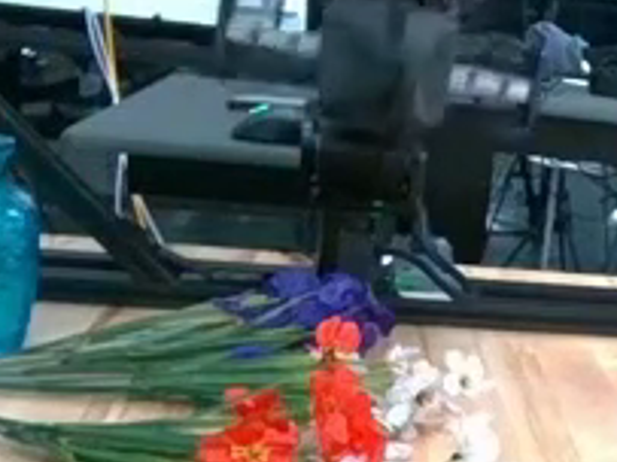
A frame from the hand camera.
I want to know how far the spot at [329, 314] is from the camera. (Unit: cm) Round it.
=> 66 cm
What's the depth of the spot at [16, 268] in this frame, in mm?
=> 655 mm
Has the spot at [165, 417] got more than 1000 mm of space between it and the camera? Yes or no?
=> No
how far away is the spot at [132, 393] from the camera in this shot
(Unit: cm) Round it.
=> 61 cm
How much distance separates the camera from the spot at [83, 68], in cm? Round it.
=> 342 cm
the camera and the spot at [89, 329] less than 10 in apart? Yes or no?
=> No
